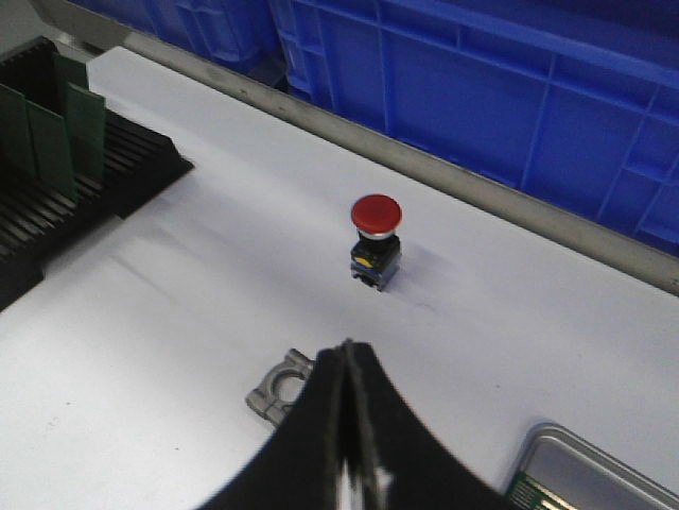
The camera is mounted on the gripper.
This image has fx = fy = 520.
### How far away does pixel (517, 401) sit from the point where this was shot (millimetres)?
369 mm

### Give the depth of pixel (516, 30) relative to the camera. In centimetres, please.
34.7 cm

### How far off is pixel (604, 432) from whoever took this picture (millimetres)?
352 mm

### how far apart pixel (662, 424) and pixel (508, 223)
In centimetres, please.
19.5 cm

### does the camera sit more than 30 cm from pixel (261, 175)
yes

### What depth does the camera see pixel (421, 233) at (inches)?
18.6 in

